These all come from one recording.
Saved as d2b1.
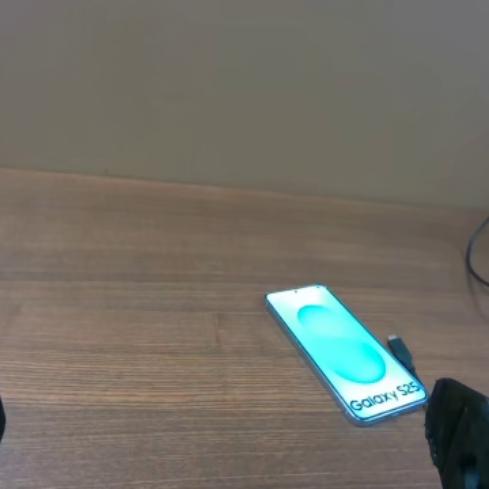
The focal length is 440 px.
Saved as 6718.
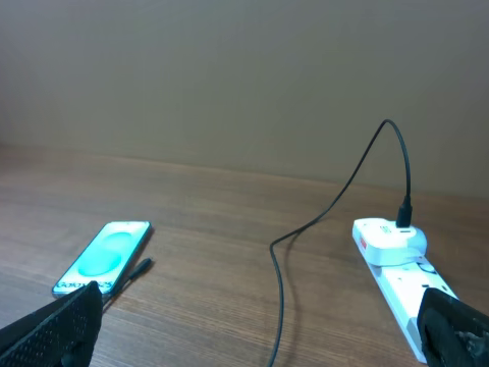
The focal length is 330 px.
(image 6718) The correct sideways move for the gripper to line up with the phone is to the left.
